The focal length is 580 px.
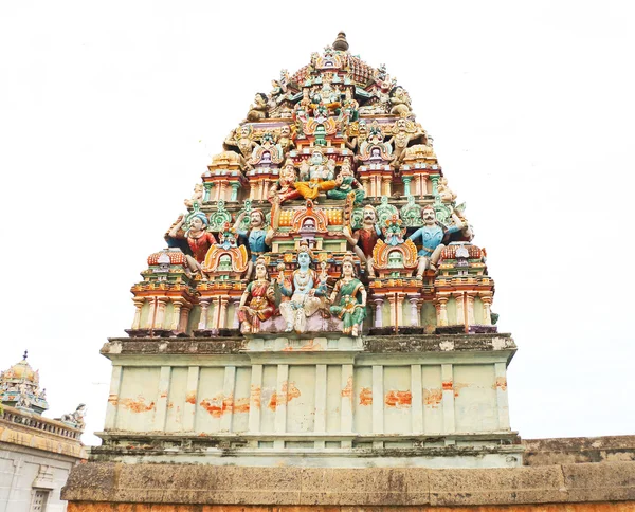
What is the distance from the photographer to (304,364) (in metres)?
13.7

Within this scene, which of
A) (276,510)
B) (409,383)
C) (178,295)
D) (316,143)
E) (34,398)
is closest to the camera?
(276,510)

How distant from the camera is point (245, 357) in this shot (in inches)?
552

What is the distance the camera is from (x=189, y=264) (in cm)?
1688

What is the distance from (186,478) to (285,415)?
353cm

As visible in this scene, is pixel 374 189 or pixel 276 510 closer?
pixel 276 510

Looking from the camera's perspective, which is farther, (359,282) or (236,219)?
(236,219)

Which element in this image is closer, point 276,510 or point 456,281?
point 276,510

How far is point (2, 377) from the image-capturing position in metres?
29.1

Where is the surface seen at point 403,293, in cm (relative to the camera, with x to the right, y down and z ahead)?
(225, 98, 1506)

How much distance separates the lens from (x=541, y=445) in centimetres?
1426

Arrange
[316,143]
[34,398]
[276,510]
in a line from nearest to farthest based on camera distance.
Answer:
[276,510] → [316,143] → [34,398]

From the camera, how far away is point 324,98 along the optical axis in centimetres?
2081

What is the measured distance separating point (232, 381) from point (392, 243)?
18.4ft

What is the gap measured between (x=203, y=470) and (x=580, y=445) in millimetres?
9193

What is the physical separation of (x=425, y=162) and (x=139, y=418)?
11.3 meters

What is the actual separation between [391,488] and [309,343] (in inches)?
178

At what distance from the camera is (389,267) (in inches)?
603

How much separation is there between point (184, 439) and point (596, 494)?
8.70 meters

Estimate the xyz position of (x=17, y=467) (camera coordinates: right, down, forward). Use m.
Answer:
(-10.80, 7.60, 20.80)

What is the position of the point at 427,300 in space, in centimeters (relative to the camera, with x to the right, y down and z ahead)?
(295, 121, 1554)

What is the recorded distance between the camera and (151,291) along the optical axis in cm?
1586

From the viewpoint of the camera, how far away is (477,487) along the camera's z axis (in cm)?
977
